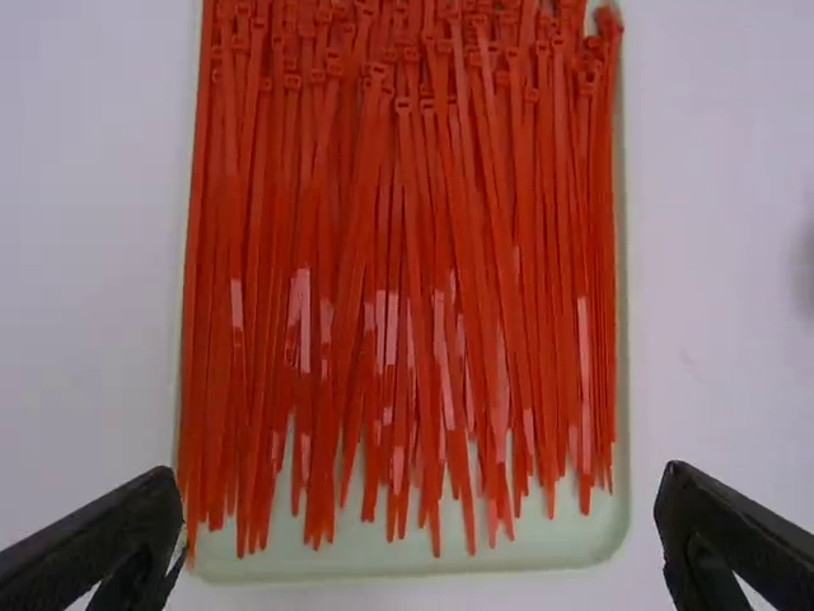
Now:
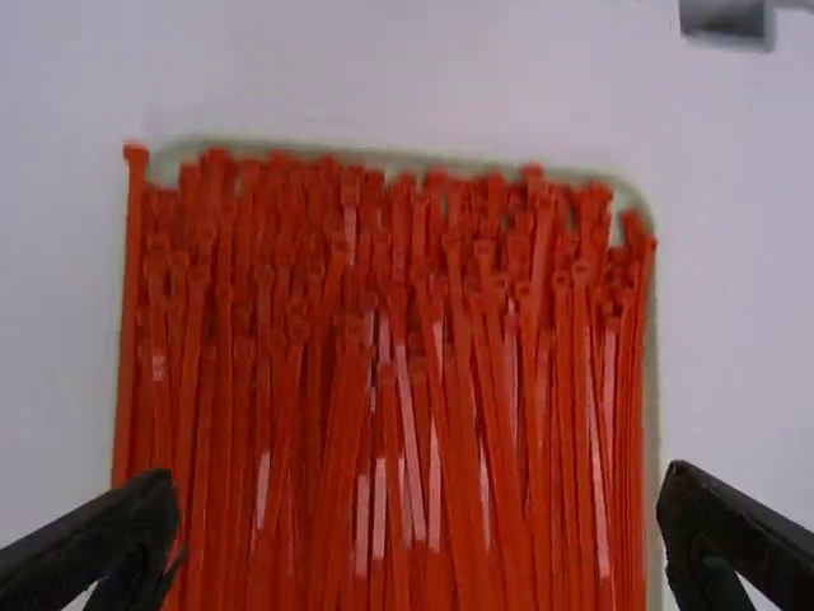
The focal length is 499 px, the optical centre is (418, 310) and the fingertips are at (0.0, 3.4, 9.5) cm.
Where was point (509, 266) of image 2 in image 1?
[500, 35]
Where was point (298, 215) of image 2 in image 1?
out of view
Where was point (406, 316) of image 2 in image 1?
[418, 70]
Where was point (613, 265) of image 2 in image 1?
[588, 50]
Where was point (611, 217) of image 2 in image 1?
[585, 9]
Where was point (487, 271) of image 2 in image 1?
[483, 37]
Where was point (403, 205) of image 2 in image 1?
out of view
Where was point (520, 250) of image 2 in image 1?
[510, 22]
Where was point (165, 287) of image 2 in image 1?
[233, 29]
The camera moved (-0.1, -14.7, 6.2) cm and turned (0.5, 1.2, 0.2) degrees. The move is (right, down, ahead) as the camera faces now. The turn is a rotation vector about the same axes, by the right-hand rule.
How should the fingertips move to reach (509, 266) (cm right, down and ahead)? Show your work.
Match in image 1: (500, 35)
Lens distortion: small
Corrected for the turn = (500, 35) rotated by (-0.5, -1.2, -0.2) degrees = (488, 41)
Disparity in y = 41 - 266 = -225 px
Pixels from centre = 41 - 310 = -269 px
Depth = (focal length × move down - pixels from centre × move ahead) / disparity = (499 × (-14.7) - (-269) × 6.2) / (-225) = (-7335.3 - (-1667.8)) / (-225) = -5667.5 / (-225) = 25.2 cm
Right of the camera = (x - centre x) × depth / focal length = (509 - 418) × 25.2 / 499 = 4.6 cm
Down from the camera = (y - centre y) × depth / focal length = (266 - 310) × 25.2 / 499 = -2.2 cm
Offset = (right, down, depth) - fingertips = (4.6, -2.2, 25.2) - (0.0, 3.4, 9.5) = (4.6, -5.6, 15.7) cm
Would closing now pinch that exact spot? no
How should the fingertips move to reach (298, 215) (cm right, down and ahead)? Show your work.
Match in image 1: out of view, so can't triangulate
Depth by eye ≈ 23.7 cm
Right of the camera = (x - centre x) × depth / focal length = (298 - 418) × 23.7 / 499 = -5.7 cm
Down from the camera = (y - centre y) × depth / focal length = (215 - 310) × 23.7 / 499 = -4.5 cm
Offset = (right, down, depth) - fingertips = (-5.7, -4.5, 23.7) - (0.0, 3.4, 9.5) = (-5.7, -7.9, 14.2) cm
Would closing now pinch that exact spot? no
